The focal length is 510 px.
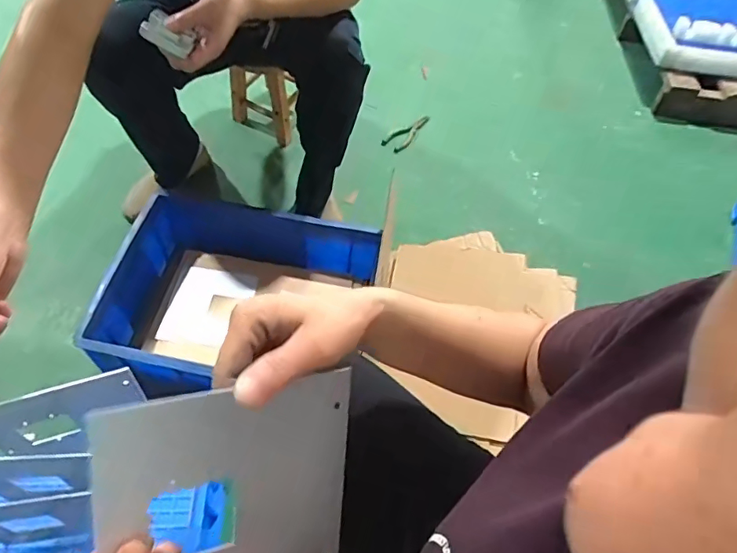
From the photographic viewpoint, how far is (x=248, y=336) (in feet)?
1.046

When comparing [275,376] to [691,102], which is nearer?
[275,376]

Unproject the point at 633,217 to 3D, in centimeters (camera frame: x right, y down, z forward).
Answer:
(74.8, -16.7, 147.2)

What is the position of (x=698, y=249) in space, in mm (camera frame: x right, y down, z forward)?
(925, -78, 1469)

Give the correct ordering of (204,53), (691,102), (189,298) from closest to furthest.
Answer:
(204,53)
(189,298)
(691,102)

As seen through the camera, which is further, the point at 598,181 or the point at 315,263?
the point at 598,181

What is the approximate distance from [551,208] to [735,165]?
26.19 inches

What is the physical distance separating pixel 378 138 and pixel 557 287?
72.6 cm

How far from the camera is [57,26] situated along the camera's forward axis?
1.820ft

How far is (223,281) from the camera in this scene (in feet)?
3.480

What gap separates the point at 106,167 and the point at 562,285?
1303 mm

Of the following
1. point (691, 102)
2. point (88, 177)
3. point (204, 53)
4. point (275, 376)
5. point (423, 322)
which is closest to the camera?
point (275, 376)

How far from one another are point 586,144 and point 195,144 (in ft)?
3.917

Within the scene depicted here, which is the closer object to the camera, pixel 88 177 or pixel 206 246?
pixel 206 246

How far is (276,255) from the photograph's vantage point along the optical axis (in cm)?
112.3

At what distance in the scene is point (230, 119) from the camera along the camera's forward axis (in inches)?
59.24

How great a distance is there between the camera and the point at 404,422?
0.512 meters

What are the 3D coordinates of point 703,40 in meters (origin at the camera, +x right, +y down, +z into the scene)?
(1.121, -0.791, 1.722)

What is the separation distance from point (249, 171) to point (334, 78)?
0.536 metres

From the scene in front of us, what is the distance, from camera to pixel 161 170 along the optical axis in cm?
112.0

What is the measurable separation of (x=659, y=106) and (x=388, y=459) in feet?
5.527

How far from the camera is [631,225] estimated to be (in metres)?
1.467

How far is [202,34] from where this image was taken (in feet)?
2.278
